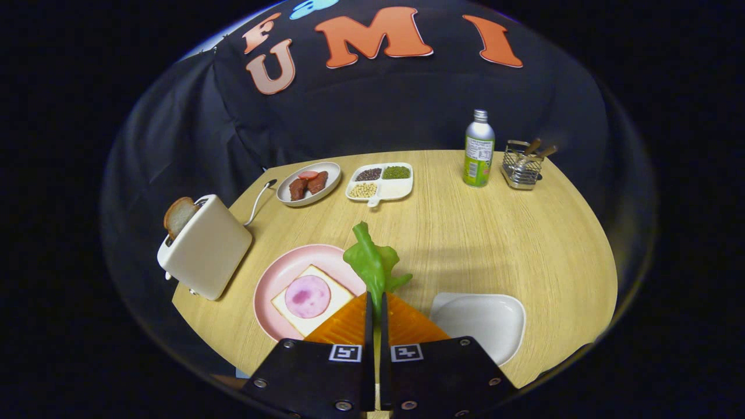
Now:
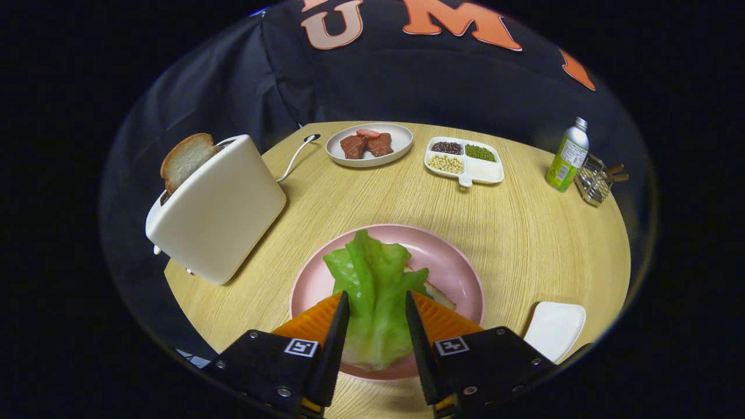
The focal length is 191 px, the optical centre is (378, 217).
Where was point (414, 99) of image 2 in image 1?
[348, 133]
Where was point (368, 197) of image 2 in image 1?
[305, 228]
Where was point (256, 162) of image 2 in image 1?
[225, 213]
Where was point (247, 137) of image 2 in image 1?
[215, 196]
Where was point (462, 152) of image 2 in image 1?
[380, 176]
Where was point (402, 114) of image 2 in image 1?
[346, 144]
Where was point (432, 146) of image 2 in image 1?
[356, 177]
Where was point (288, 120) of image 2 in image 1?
[253, 166]
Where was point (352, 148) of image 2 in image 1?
[295, 190]
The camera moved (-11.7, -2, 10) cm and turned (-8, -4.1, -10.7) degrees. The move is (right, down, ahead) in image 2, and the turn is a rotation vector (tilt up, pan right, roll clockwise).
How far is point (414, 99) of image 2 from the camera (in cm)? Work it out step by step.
In image 1: (348, 133)
Lens distortion: too large to triangulate
Depth by eye ≈ 55.0 cm
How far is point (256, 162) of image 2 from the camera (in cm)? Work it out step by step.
In image 1: (225, 213)
Lens distortion: too large to triangulate
Depth by eye ≈ 22.5 cm
